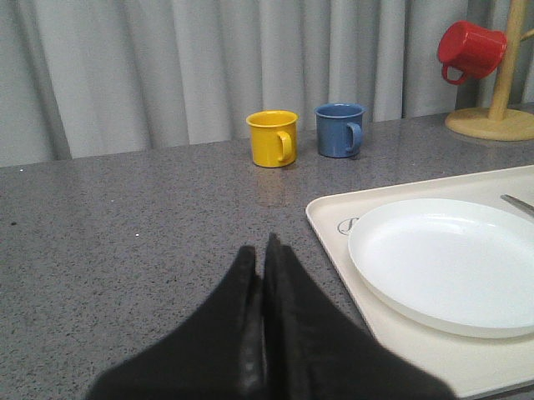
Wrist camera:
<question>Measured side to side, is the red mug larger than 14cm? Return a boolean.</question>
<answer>false</answer>
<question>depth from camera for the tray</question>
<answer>43.2cm</answer>
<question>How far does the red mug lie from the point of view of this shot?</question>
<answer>61.3cm</answer>
